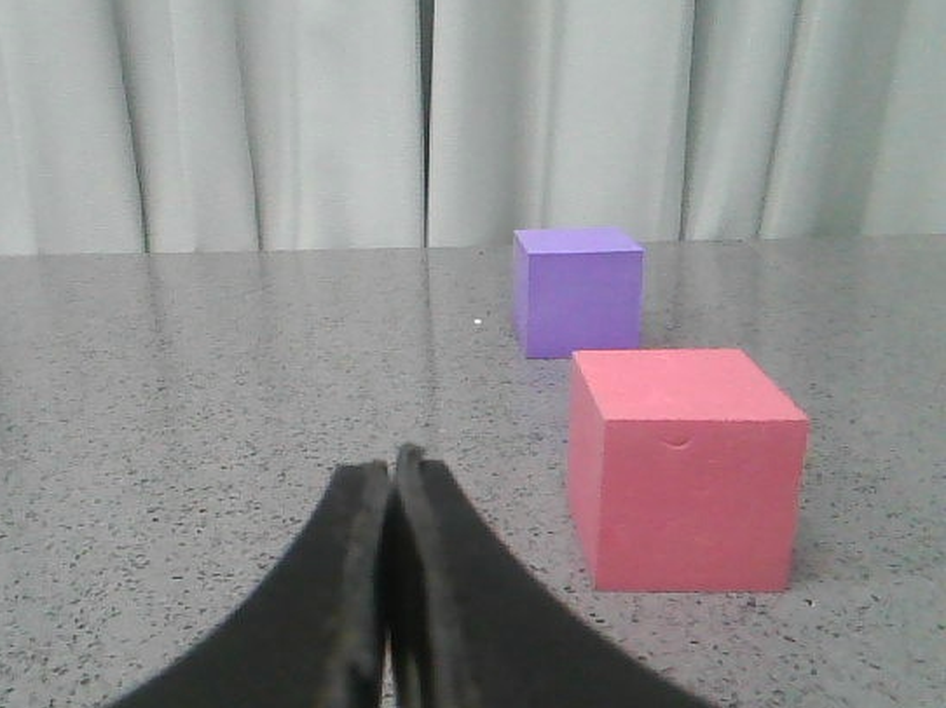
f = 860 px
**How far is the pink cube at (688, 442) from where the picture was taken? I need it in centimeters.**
approx. 26 centimeters

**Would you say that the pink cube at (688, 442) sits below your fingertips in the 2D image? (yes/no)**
no

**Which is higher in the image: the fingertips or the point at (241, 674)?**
the fingertips

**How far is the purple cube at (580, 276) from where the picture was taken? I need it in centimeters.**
approx. 45 centimeters

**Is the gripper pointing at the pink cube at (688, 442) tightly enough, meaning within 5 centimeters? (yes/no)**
no

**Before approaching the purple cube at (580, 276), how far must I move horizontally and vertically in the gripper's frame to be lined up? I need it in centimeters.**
right 11 centimeters; down 6 centimeters

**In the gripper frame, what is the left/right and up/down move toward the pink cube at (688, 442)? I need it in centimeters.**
right 9 centimeters; down 5 centimeters

